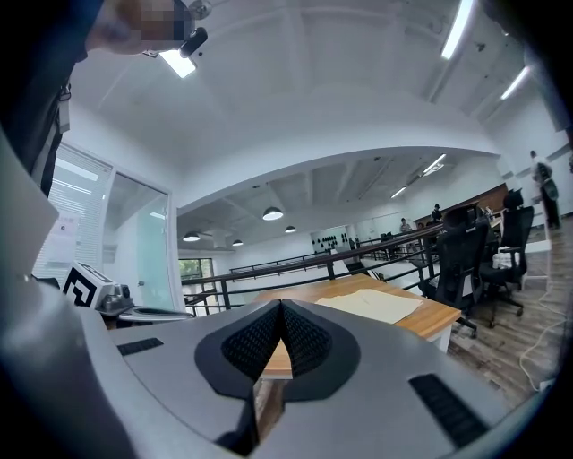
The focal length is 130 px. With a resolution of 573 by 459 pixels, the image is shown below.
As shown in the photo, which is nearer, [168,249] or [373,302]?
[373,302]

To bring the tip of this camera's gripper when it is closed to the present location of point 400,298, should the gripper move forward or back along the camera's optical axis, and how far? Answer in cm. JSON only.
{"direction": "forward", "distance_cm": 35.8}

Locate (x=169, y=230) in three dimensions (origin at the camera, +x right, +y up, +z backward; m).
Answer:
(-1.679, 0.024, -1.639)

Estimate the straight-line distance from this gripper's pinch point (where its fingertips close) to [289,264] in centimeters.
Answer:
142.0

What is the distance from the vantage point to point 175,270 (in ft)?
5.152

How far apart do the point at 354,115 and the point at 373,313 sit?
260.9cm

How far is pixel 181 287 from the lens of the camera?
1.581 m

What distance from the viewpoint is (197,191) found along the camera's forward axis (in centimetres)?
185.7

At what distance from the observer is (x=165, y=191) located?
1.655 m

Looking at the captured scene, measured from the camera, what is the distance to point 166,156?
1726 mm

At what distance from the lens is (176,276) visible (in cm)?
156.8

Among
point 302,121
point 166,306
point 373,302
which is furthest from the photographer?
point 302,121

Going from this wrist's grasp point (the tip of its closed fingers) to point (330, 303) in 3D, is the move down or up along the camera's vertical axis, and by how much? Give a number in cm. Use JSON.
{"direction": "down", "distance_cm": 32.9}

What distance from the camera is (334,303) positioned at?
2.103 feet

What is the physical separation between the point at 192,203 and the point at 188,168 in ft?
2.596

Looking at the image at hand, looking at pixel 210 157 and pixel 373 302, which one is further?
pixel 210 157

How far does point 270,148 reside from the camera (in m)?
1.723

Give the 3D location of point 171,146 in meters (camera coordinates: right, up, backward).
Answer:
(-2.063, 1.579, -1.795)

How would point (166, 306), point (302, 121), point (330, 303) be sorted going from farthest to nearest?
point (302, 121), point (166, 306), point (330, 303)

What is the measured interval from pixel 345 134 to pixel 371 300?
2.055 metres

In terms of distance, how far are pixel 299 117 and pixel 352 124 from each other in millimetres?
820

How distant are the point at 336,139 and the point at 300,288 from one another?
1.919 meters

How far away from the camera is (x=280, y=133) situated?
174.5 cm

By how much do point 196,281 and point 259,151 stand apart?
2.082 metres

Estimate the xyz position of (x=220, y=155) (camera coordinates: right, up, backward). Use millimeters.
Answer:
(-1023, 1249, -1900)

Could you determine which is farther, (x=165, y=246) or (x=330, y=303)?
(x=165, y=246)

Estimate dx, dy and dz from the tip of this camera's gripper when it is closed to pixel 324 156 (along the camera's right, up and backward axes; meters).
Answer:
(0.526, 1.022, -1.439)
